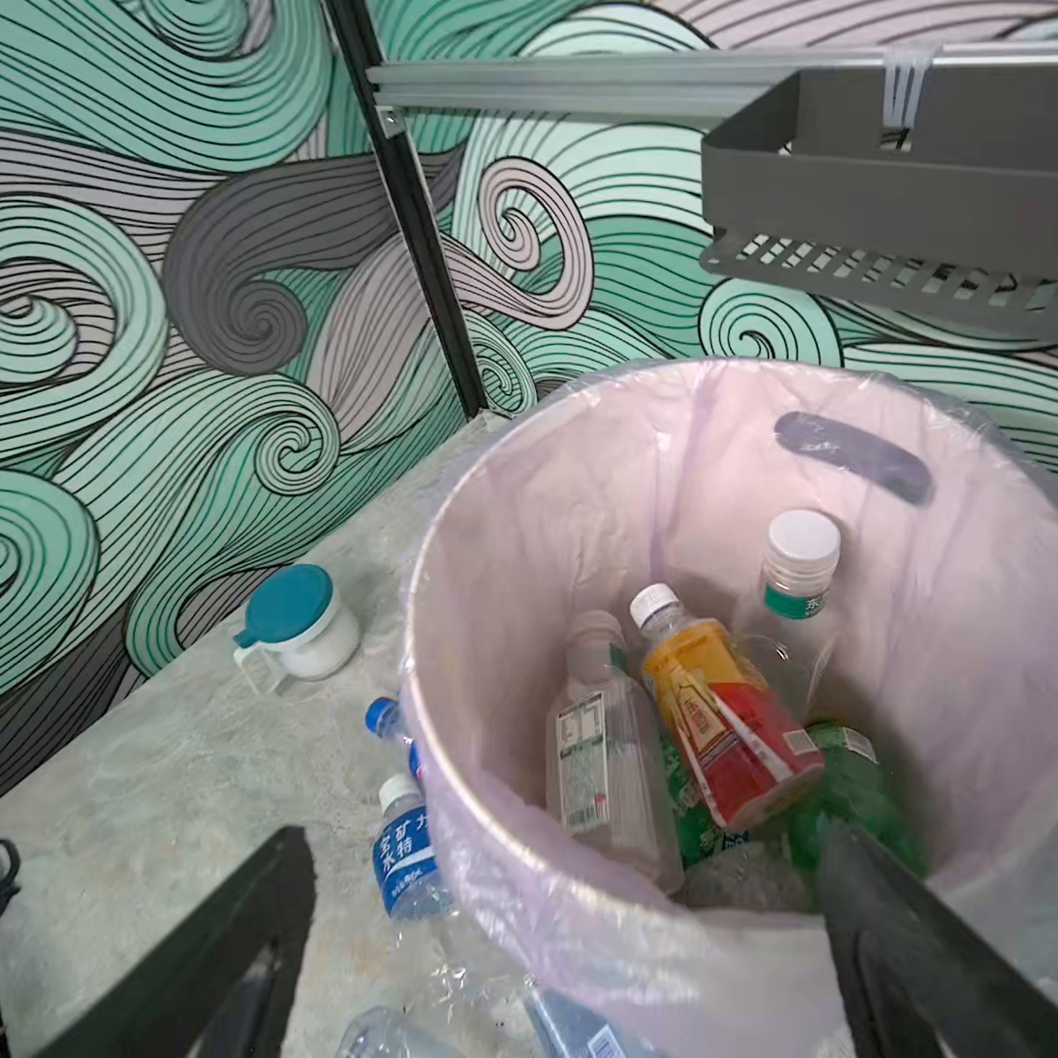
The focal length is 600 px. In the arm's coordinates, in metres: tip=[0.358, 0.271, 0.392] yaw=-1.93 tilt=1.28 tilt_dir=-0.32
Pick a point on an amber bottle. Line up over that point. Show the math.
Amber bottle: at (717, 724)
Spot straight below the gripper: (610, 1000)
Error right in the picture ≈ 0.057 m
Error up in the picture ≈ 0.123 m
Picture right, in the arm's axes = (cos(yaw), sin(yaw)) = (cos(-1.93), sin(-1.93)) = (-0.352, -0.936)
Picture up, in the arm's axes = (-sin(yaw), cos(yaw)) = (0.936, -0.352)
Move = error right × picture right + error up × picture up = 0.057 × (-0.352, -0.936) + 0.123 × (0.936, -0.352) = (0.095, -0.097) m
Goal = tip + move = (0.358, 0.271) + (0.095, -0.097) = (0.453, 0.174) m
Length of the move = √(0.095² + (-0.097)²) = 0.136 m
Lined up to begin with (within 0.02 m)? 0.136 ≥ 0.02, so no
